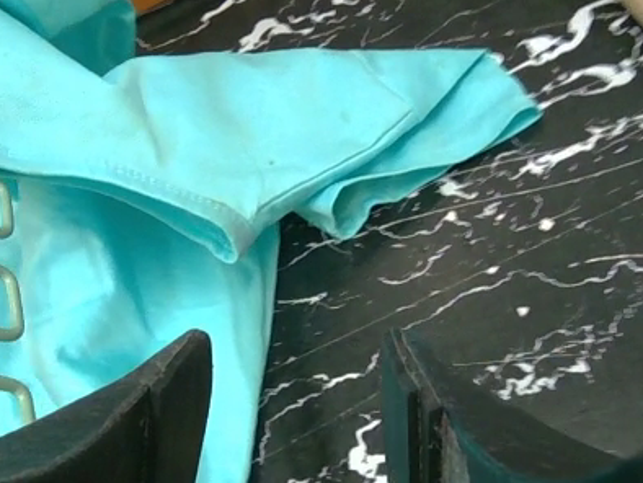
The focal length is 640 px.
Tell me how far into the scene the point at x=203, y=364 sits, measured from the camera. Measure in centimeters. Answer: 14.6 centimeters.
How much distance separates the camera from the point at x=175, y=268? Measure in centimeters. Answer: 33.6 centimeters.
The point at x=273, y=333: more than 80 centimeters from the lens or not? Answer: No.
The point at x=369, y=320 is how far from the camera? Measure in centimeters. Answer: 32.8 centimeters.
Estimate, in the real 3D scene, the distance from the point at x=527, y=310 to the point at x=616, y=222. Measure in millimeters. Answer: 62 millimeters.
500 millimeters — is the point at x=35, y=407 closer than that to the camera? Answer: Yes.
